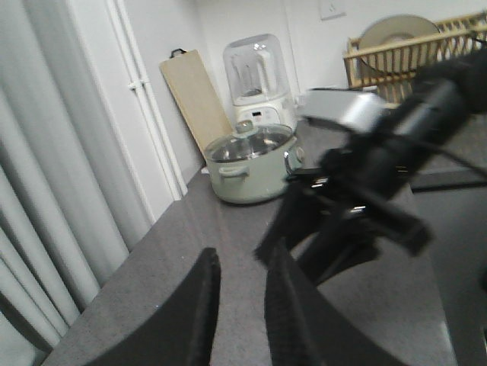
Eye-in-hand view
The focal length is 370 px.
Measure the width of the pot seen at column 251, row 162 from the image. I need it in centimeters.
23.4
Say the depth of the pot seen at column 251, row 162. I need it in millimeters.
871
